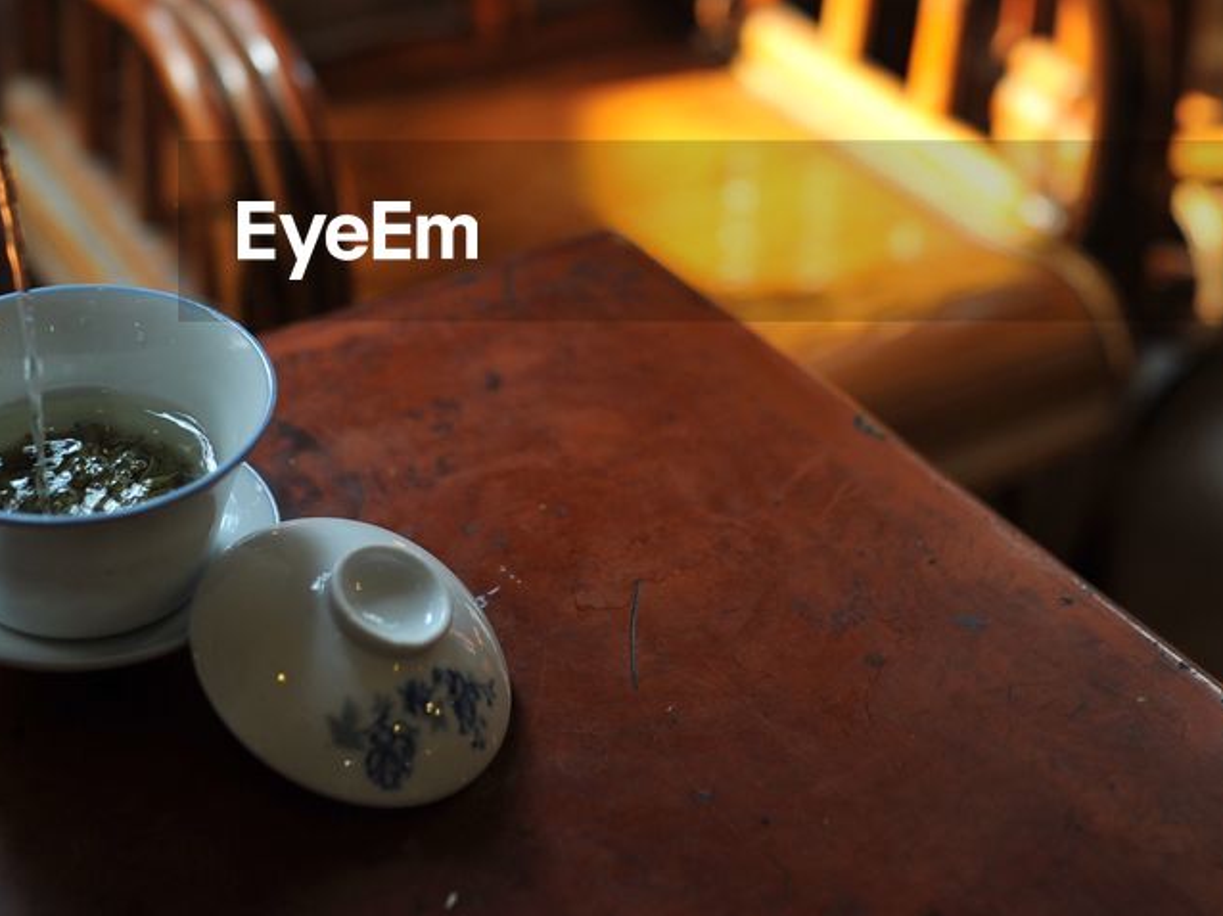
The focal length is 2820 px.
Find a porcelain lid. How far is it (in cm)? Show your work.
Location: (351, 662)
Endpoints: (206, 572), (493, 754)
Span in the image = sqrt((493 - 206)**2 + (754 - 572)**2) = 340 px
True span ~ 8.6 cm
Depth = focal length * true span / span in the image = 2820 * 8.6 / 340 = 71.3 cm
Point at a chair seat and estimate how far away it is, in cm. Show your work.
Location: (771, 244)
Endpoints: (359, 104), (1116, 382)
Span in the image = sqrt((1116 - 359)**2 + (382 - 104)**2) = 806 px
True span ~ 36.3 cm
Depth = focal length * true span / span in the image = 2820 * 36.3 / 806 = 127.0 cm
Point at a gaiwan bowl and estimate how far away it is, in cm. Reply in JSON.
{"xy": [71, 361], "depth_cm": 78.0}
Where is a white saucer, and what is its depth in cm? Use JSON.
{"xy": [10, 644], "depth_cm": 73.3}
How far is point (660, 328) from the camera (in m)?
0.900
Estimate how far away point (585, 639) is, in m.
0.765
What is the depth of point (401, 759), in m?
0.707
